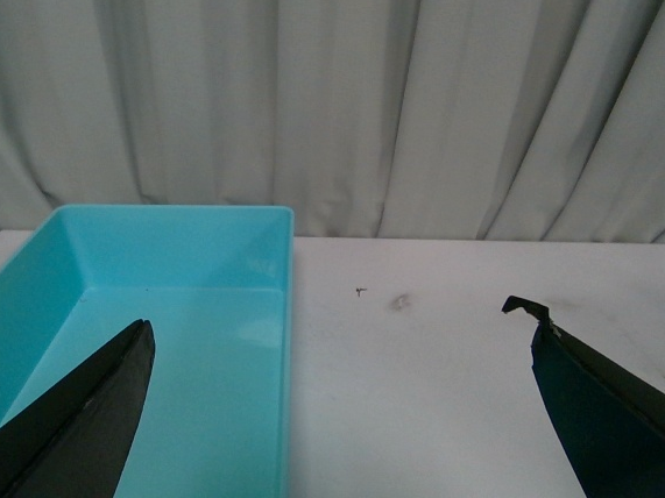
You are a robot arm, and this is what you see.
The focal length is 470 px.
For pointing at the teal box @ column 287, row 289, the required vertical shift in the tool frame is down.
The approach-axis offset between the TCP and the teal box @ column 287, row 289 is 24 centimetres.
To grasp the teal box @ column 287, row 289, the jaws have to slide left.
